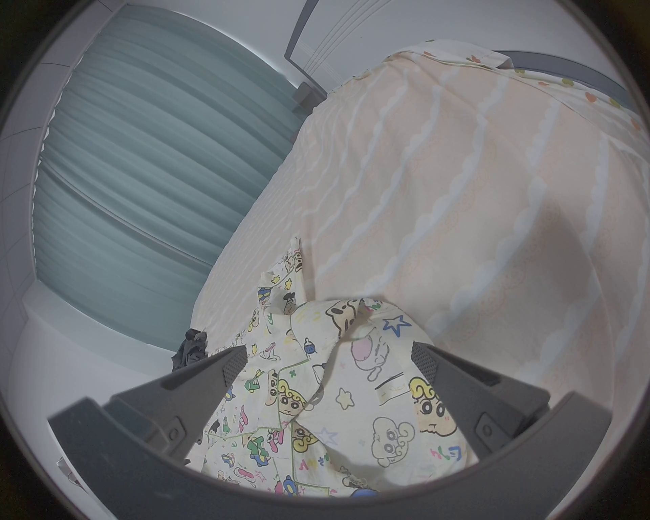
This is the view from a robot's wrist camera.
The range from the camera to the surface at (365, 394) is 13.6 centimetres.
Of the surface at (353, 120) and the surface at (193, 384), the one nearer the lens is the surface at (193, 384).
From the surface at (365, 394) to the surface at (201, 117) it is 167.3 centimetres.
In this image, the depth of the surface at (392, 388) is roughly 12.3 centimetres.
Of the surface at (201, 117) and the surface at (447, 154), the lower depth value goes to the surface at (447, 154).
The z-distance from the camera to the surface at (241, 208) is 137.8 centimetres.
